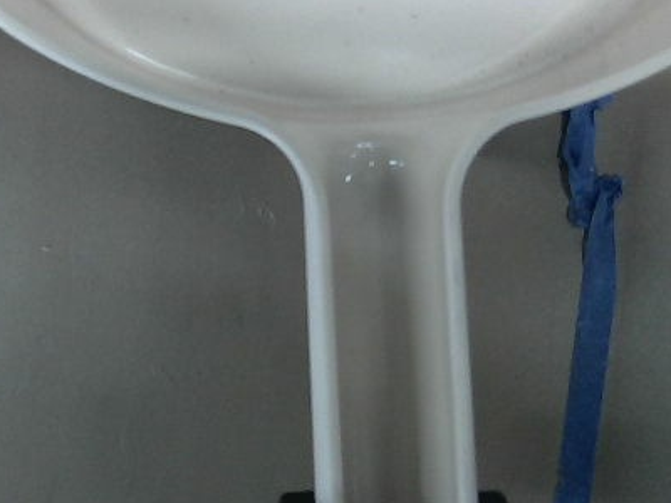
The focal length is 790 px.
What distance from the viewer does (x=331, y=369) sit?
141 mm

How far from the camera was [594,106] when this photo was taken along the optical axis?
0.230 meters

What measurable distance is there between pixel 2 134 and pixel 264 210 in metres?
0.080

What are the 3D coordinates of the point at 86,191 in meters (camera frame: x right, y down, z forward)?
(-0.073, -0.018, 0.232)

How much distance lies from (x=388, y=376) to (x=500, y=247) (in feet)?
0.312

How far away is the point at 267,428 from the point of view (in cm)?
23.0

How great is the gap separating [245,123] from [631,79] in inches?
3.01

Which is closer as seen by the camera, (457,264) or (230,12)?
(457,264)

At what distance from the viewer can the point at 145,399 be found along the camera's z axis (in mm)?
231

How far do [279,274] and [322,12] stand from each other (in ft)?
0.254

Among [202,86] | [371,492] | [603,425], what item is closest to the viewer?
[371,492]

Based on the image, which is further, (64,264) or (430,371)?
(64,264)

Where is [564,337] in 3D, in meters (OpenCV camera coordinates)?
(0.067, 0.025, 0.228)

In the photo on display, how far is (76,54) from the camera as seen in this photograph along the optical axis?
0.516ft

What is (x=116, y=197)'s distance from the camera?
0.232 metres

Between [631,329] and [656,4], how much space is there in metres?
0.095

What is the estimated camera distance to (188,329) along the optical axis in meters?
0.231

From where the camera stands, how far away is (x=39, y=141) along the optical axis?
0.762ft

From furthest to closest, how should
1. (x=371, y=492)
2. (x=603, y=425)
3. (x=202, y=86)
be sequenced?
1. (x=603, y=425)
2. (x=202, y=86)
3. (x=371, y=492)

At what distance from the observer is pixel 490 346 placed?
0.750 ft

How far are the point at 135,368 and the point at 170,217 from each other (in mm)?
46

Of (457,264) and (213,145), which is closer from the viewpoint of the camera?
(457,264)

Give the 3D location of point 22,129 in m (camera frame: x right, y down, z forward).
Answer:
(-0.092, -0.036, 0.232)
